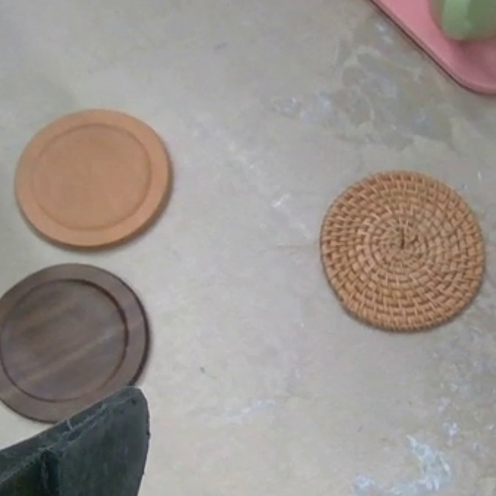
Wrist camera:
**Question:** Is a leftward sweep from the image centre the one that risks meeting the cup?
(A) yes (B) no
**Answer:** (B)

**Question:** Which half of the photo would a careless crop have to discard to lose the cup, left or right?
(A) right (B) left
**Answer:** (A)

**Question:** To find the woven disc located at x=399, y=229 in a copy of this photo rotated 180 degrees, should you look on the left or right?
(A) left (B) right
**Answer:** (A)

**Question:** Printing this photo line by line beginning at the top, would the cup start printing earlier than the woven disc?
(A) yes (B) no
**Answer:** (A)

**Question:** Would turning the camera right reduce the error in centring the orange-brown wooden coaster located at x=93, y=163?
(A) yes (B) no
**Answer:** (B)

